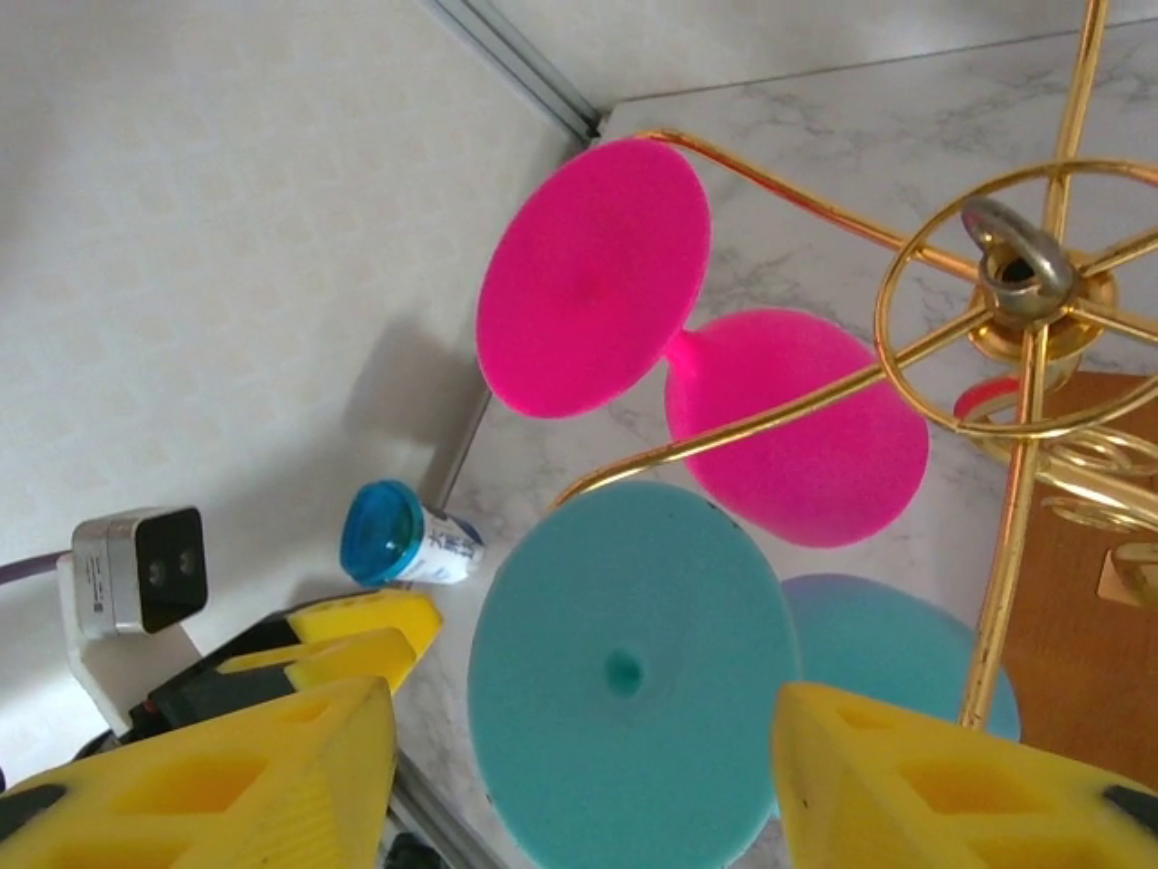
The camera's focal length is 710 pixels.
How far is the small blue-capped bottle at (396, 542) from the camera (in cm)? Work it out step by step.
Real span ≈ 11.8 cm
Edge pixels: (350, 514), (458, 580)
Span in pixels = √((458 - 350)² + (580 - 514)²) = 127 px
Distance from the camera = focal length × real span / span in pixels = 710 × 11.8 / 127 = 66.0 cm
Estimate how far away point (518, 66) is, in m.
0.758
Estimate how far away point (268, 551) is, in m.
0.713
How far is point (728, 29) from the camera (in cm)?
60.4
